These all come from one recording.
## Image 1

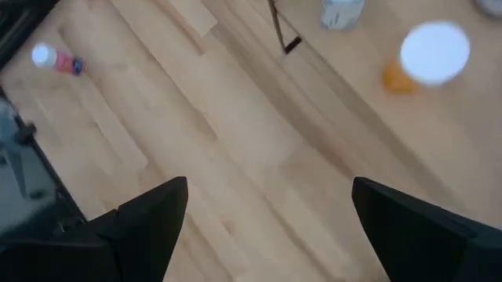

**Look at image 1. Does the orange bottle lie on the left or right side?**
right

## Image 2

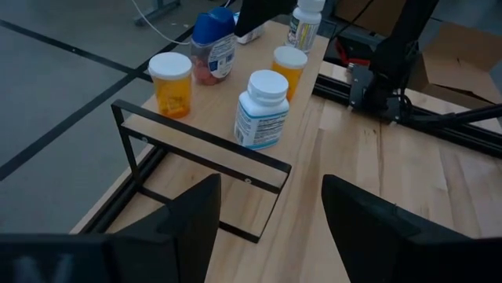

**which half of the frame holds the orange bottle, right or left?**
left

